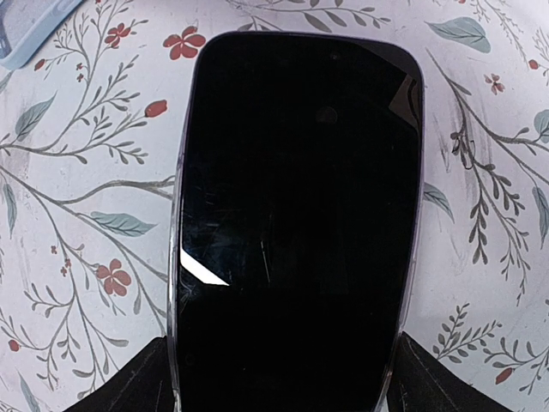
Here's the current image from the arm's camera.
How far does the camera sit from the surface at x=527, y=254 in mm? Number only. 93
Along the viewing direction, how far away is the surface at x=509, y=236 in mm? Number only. 94
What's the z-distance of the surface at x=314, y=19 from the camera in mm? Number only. 99
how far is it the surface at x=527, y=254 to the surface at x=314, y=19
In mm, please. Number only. 134
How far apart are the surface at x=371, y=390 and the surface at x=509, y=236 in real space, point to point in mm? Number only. 82
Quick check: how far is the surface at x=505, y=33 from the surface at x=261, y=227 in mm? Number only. 149
